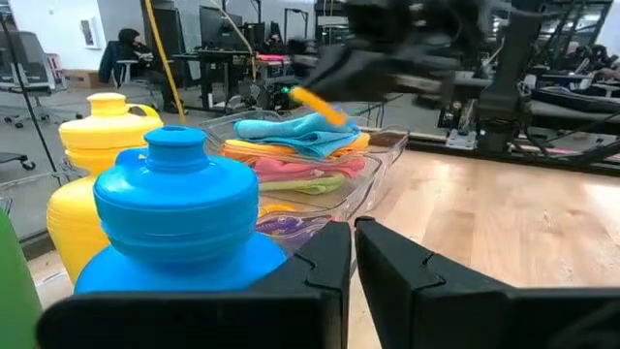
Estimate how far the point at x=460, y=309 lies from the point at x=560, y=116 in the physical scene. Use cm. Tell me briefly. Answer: 87.4 cm
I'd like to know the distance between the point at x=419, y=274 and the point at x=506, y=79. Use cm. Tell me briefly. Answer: About 57.2 cm, straight-line.
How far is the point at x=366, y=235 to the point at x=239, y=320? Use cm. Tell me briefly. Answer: roughly 5.8 cm
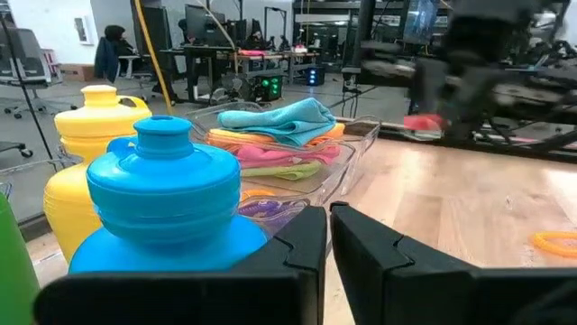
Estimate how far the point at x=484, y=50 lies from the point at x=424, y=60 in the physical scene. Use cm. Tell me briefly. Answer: 5.3 cm
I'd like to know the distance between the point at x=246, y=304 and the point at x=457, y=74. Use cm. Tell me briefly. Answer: About 31.3 cm, straight-line.
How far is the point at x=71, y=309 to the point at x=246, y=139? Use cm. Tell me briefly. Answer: roughly 38.2 cm
